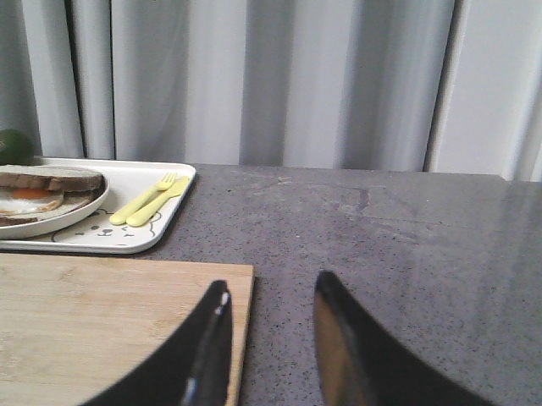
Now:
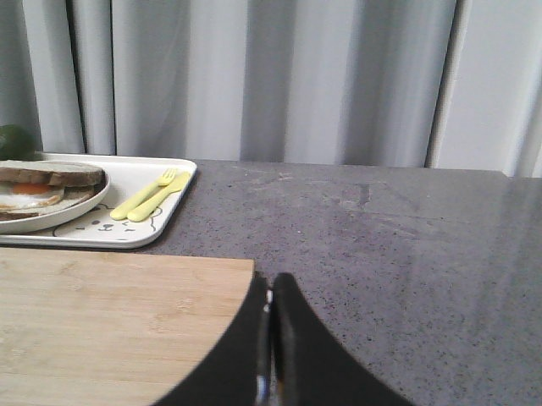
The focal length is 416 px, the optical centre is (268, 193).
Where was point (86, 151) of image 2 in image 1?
[86, 156]
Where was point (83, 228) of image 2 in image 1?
[82, 234]
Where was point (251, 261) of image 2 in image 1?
[251, 267]
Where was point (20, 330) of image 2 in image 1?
[19, 337]
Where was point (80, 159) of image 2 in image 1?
[80, 164]
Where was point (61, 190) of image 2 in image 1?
[60, 195]
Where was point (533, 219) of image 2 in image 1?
[532, 223]
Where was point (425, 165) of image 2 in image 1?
[424, 169]
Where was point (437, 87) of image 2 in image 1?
[436, 91]
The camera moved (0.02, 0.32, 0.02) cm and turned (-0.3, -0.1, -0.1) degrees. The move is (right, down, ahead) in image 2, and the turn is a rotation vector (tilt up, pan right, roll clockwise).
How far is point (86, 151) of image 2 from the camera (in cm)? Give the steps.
Match in image 1: (86, 156)
Lens distortion: small
Without the rotation = (86, 156) rotated by (0.3, 0.1, 0.1) degrees = (87, 154)
Disparity in y = 154 − 151 = 3 px, too small to triangulate
Depth by eye ≈ 75.9 cm
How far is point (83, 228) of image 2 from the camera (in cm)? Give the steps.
Match in image 1: (82, 234)
Lens distortion: small
Without the rotation = (82, 234) rotated by (0.3, 0.1, 0.1) degrees = (83, 231)
Disparity in y = 231 − 228 = 3 px, too small to triangulate
Depth by eye ≈ 49.1 cm
